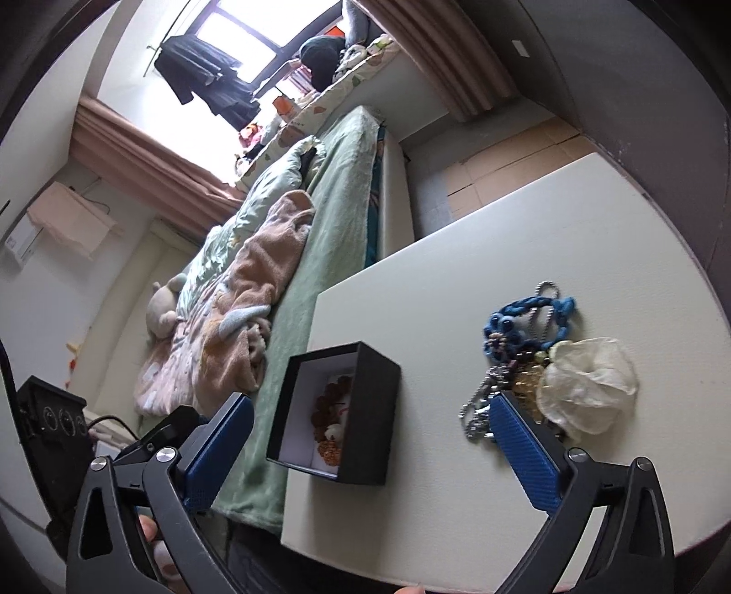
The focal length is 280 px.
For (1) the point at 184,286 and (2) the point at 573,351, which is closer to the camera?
(2) the point at 573,351

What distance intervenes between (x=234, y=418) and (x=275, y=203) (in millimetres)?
770

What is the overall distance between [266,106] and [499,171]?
6.899ft

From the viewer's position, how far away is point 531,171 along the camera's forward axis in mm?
815

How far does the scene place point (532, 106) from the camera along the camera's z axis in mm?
958

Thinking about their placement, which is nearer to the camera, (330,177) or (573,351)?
(573,351)

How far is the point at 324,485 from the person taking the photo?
0.243 m

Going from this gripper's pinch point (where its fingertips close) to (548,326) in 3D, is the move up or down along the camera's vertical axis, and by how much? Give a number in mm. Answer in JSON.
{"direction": "up", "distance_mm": 27}

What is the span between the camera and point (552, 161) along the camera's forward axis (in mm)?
761

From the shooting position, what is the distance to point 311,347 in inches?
14.74

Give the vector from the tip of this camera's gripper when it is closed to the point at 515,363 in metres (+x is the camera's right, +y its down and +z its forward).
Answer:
(0.099, -0.003, 0.044)

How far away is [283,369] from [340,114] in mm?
1509

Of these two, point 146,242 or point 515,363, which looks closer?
point 515,363

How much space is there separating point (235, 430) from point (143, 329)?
7.421ft

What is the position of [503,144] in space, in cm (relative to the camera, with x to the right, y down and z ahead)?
(60.0, -76.5, 98.9)

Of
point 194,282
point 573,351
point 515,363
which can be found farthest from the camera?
point 194,282

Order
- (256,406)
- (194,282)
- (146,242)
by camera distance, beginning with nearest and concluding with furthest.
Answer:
(256,406) → (194,282) → (146,242)

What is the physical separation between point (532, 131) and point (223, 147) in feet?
7.563

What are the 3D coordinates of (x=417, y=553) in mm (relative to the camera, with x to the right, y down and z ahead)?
(35, 178, 152)

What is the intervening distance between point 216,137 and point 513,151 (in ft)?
7.539

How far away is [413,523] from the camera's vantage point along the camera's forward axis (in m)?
0.170

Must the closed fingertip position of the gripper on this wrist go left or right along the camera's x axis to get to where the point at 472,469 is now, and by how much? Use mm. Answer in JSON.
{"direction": "right", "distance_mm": 71}

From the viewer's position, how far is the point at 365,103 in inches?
50.63

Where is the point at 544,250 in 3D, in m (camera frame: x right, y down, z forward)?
(0.153, -0.057, 0.208)

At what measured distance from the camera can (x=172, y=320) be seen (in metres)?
1.238

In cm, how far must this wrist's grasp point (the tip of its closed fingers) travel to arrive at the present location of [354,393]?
8.0

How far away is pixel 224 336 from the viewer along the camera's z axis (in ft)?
1.481
